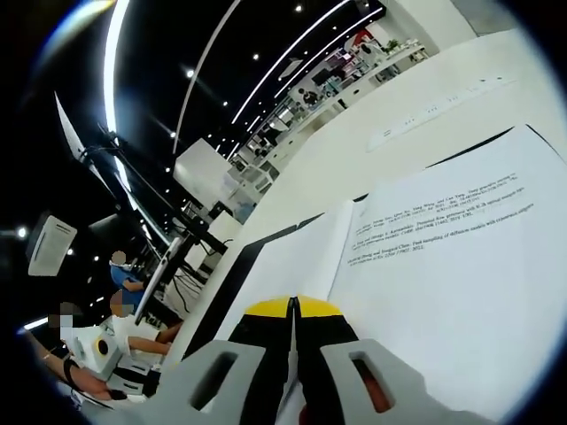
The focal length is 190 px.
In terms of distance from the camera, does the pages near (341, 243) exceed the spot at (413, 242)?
Yes
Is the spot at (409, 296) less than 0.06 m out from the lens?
No
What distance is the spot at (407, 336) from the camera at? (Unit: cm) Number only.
6
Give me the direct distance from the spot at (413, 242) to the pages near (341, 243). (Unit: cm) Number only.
6
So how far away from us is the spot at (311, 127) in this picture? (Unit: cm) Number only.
254
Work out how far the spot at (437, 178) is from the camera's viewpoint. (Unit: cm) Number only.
11
